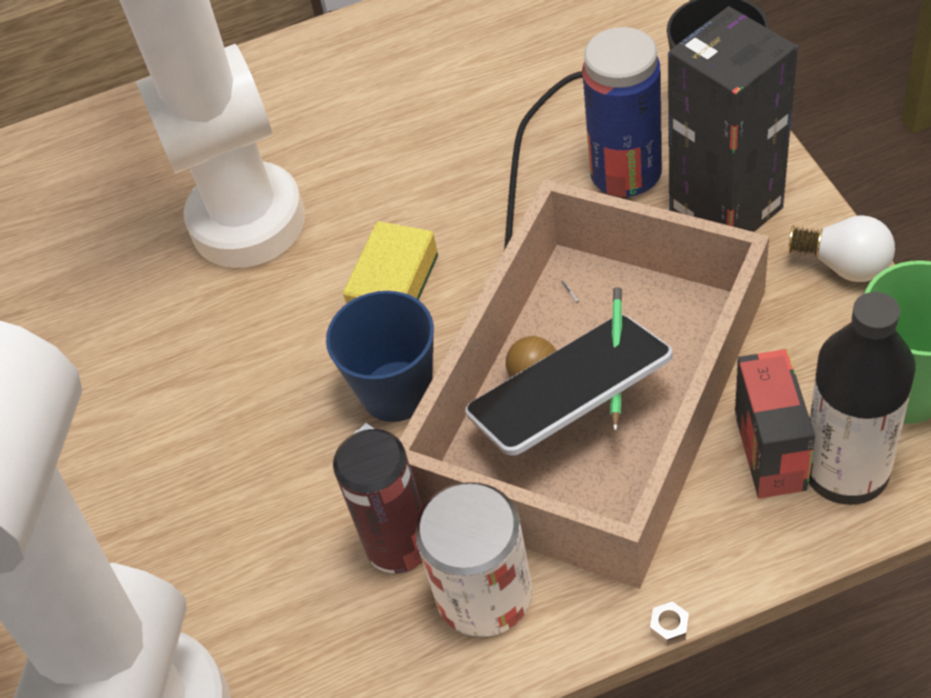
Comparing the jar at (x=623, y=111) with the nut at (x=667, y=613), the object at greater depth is the jar.
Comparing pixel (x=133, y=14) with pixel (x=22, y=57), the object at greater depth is pixel (x=22, y=57).
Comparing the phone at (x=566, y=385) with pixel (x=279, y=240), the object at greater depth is pixel (x=279, y=240).
